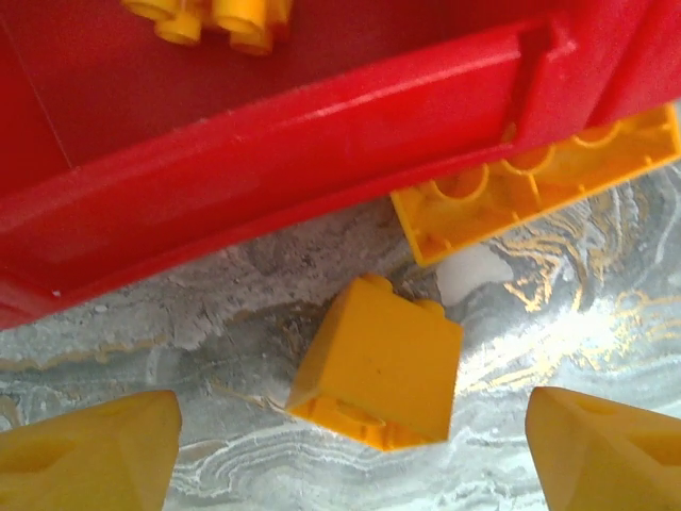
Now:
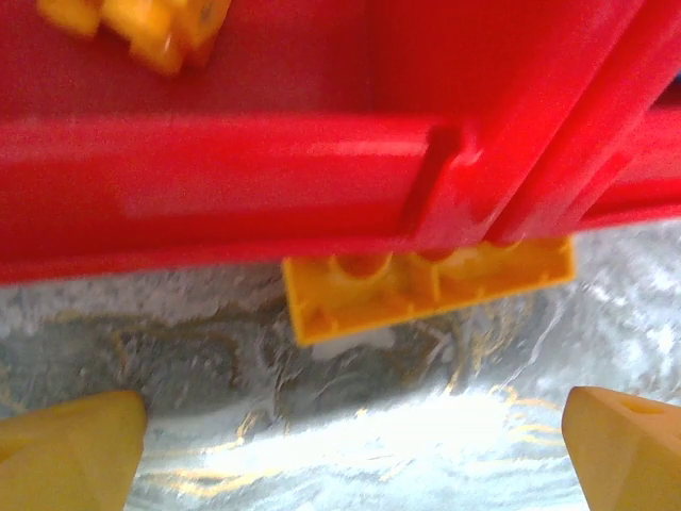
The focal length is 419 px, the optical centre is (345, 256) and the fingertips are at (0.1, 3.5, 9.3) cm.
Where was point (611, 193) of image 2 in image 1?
out of view
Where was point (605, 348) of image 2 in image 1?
out of view
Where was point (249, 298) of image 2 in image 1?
[377, 267]
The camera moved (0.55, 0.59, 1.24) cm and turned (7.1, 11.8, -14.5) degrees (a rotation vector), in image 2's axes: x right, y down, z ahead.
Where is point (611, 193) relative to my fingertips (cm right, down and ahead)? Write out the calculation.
In image 1: out of view, so can't triangulate
Depth by eye ≈ 7.4 cm
Right of the camera = (x - centre x) * depth / focal length = (611 - 345) * 7.4 / 419 = 4.7 cm
Down from the camera = (y - centre y) * depth / focal length = (193 - 256) * 7.4 / 419 = -1.1 cm
Offset = (right, down, depth) - fingertips = (4.7, -1.1, 7.4) - (0.1, 3.5, 9.3) = (4.6, -4.6, -1.9) cm
Would closing now pinch that exact spot? no
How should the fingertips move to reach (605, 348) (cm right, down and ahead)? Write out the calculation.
In image 1: out of view, so can't triangulate
Depth by eye ≈ 12.7 cm
Right of the camera = (x - centre x) * depth / focal length = (605 - 345) * 12.7 / 419 = 7.9 cm
Down from the camera = (y - centre y) * depth / focal length = (348 - 256) * 12.7 / 419 = 2.8 cm
Offset = (right, down, depth) - fingertips = (7.9, 2.8, 12.7) - (0.1, 3.5, 9.3) = (7.8, -0.7, 3.4) cm
Would closing now pinch that exact spot? no
